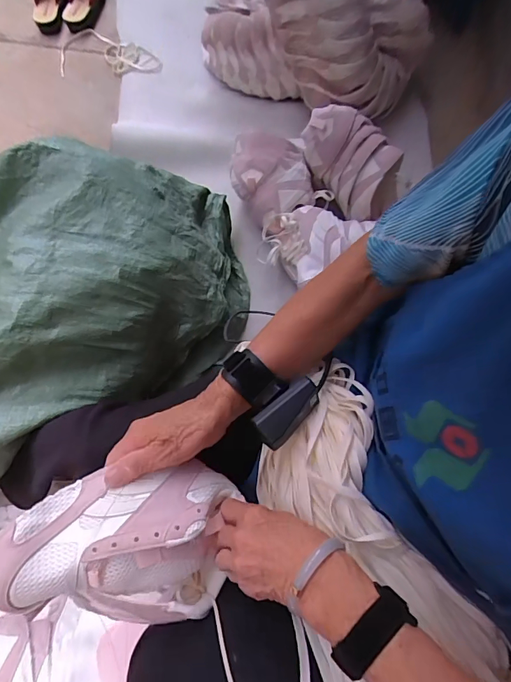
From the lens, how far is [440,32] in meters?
1.037

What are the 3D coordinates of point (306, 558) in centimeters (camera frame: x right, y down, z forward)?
(4.0, 17.1, 32.1)

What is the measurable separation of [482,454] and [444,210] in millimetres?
178

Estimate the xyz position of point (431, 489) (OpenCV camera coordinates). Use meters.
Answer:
(0.134, 0.114, 0.312)

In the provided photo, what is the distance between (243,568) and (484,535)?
7.29 inches

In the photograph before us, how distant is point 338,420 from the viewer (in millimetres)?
402

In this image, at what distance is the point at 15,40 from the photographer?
1.167 m

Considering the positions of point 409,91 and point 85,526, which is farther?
point 409,91

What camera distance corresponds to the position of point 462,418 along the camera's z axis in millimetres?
288

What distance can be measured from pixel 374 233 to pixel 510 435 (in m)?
0.200

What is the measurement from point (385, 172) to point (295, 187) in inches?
7.14

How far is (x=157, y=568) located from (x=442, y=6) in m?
1.343

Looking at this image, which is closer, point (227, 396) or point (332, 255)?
point (227, 396)

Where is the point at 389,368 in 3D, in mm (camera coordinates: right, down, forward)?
(115, 24, 350)

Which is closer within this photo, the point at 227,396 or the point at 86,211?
the point at 227,396

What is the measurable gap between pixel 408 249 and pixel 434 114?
99.1 cm

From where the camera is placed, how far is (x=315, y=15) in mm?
885

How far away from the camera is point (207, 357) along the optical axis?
0.831 meters

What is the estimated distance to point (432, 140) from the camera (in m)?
1.127

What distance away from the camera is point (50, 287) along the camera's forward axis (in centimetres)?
57.9

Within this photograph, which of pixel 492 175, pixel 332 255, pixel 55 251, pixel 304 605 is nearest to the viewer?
pixel 492 175

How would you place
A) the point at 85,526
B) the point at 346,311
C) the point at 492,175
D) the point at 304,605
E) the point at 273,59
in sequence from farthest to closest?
the point at 273,59, the point at 346,311, the point at 85,526, the point at 304,605, the point at 492,175

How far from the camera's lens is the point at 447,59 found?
1062 mm
